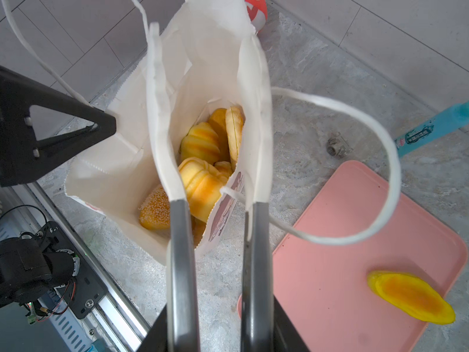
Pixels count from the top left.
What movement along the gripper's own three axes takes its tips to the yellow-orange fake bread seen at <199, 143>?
3 cm to the left, 1 cm up, 24 cm forward

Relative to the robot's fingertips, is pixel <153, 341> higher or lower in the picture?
lower

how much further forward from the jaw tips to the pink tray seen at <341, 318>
16 cm

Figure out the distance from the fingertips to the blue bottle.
43 cm

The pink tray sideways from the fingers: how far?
23 cm to the right

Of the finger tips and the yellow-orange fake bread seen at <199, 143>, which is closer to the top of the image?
the yellow-orange fake bread seen at <199, 143>

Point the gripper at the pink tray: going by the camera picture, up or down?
down

